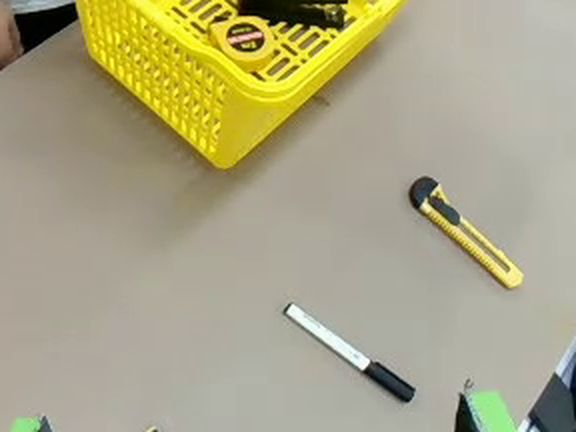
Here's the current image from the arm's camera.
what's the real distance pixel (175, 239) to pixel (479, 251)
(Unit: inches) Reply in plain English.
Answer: The real-world distance between pixel (175, 239) and pixel (479, 251) is approximately 11.7 inches.
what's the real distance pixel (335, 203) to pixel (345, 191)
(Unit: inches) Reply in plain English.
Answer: The real-world distance between pixel (335, 203) and pixel (345, 191) is approximately 0.7 inches.
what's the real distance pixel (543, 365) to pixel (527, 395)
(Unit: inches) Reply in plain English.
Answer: The real-world distance between pixel (543, 365) and pixel (527, 395) is approximately 1.5 inches.
